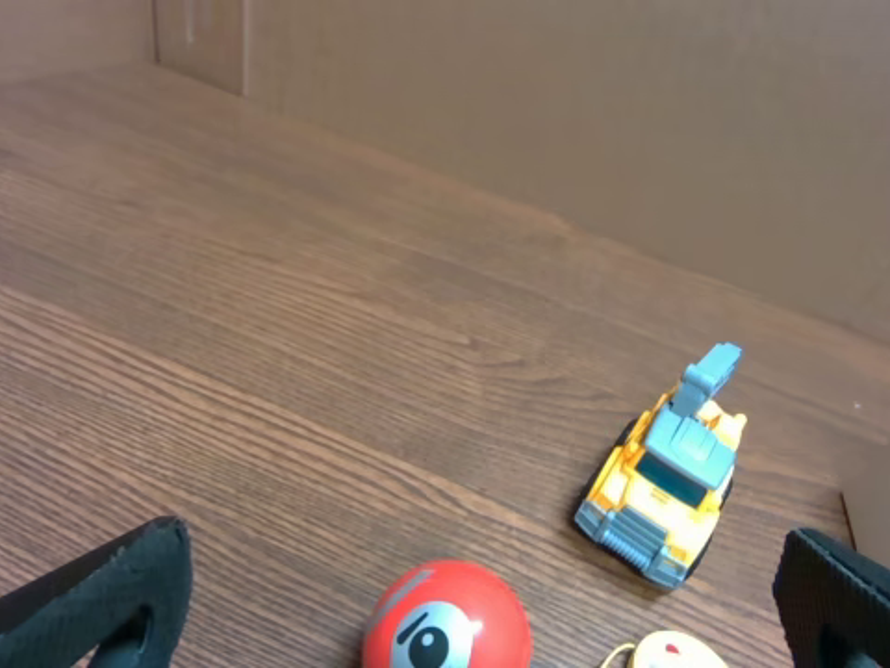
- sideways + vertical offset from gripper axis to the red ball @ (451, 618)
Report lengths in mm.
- 11 millimeters to the left, 93 millimeters down
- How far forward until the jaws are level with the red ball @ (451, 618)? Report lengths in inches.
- 2.4 inches
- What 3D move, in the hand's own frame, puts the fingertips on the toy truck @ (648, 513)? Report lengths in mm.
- 72 millimeters to the right, 118 millimeters down, 137 millimeters forward
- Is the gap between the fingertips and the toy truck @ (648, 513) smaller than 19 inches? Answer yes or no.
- yes
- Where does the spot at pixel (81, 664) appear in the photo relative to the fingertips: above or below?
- below
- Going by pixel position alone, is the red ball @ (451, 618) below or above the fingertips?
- below
